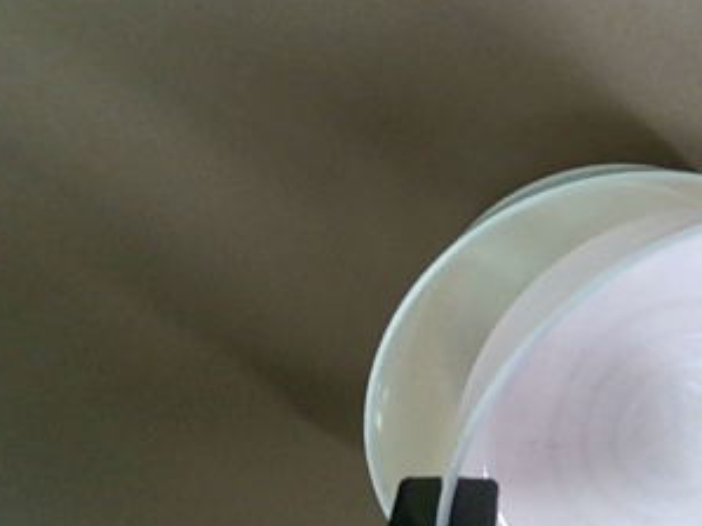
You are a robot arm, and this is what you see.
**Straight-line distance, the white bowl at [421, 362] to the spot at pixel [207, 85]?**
85mm

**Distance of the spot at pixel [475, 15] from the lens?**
212mm

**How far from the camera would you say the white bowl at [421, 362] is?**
227mm

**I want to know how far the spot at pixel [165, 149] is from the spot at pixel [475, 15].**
83mm

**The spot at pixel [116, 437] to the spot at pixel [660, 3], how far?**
185mm

